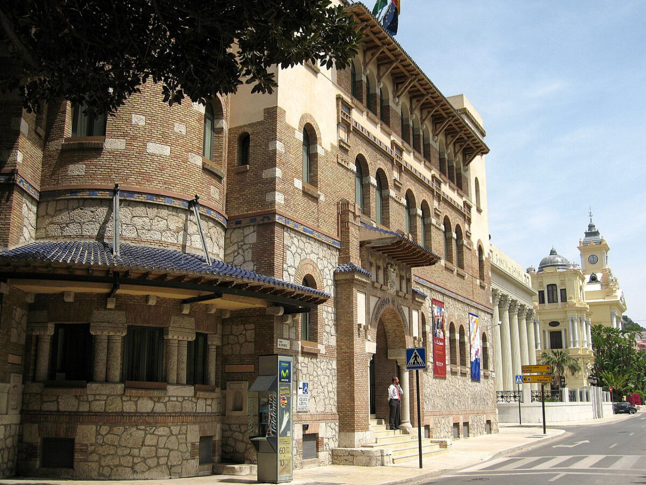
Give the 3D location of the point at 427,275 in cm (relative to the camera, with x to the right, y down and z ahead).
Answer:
(434, 136, 2789)

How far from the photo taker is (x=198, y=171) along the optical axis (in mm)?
17359

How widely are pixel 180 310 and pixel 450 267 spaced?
1756 cm

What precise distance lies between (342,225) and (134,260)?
8762 mm

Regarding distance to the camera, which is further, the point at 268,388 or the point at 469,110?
the point at 469,110

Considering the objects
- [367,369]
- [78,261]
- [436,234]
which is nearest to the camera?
[78,261]

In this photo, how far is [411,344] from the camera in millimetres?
23906

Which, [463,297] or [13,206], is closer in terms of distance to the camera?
[13,206]

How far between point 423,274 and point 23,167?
16.6 meters

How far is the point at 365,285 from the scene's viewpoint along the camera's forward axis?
20859mm

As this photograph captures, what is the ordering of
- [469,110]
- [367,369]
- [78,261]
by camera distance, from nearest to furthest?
[78,261] < [367,369] < [469,110]

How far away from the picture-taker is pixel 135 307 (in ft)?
49.9

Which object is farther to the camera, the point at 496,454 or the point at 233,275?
the point at 496,454

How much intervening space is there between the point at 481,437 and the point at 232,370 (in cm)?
1797

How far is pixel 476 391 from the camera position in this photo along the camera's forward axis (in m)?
32.5

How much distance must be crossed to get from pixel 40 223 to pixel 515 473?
43.1 ft

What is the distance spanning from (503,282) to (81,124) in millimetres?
45003

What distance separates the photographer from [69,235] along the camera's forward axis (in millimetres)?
15656

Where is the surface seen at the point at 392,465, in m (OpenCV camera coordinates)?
(1.93, 6.23, 18.67)

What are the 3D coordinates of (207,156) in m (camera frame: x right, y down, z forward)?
(-3.18, -2.38, 18.44)

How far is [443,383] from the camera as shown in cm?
2828

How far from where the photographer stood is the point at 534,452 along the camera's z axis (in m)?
23.6

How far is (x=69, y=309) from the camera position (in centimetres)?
1497
